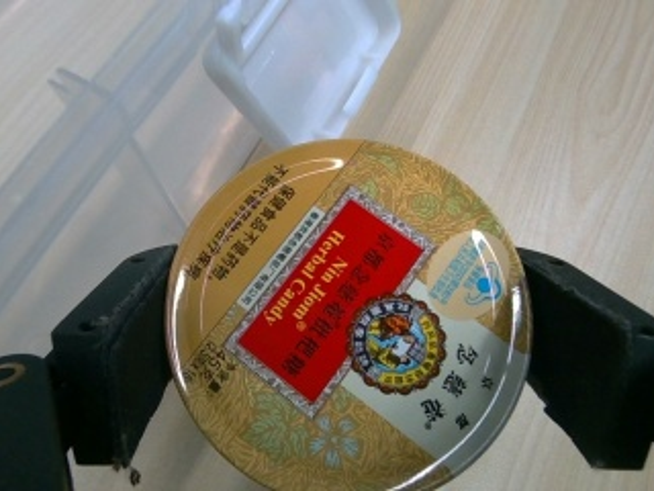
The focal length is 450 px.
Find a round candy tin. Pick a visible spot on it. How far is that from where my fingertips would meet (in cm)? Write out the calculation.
Where the fingertips would meet: at (338, 275), depth ≈ 11.4 cm
Round candy tin: at (350, 328), depth ≈ 7.7 cm
Ahead = object depth − fingertip depth = 7.7 − 11.4 = -3.7 cm
Right of the fingertips ≈ -0.1 cm
Down from the fingertips ≈ 0.7 cm
Total distance = √(ahead² + right² + down²) = √((-3.7)² + (-0.1)² + 0.7²) = 3.8 cm
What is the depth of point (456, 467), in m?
0.073
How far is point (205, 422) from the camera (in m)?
0.076
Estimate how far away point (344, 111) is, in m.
0.145
